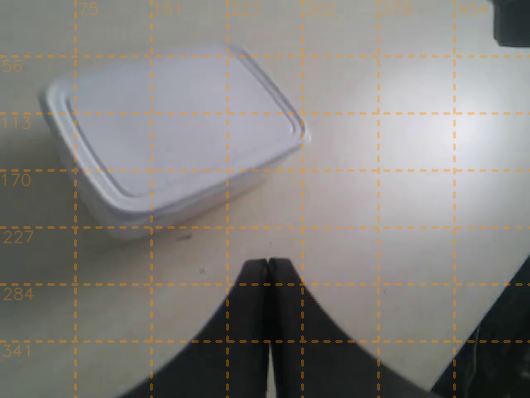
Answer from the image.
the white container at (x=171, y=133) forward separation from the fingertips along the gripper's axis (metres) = 0.199
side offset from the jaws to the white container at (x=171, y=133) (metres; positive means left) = 0.071
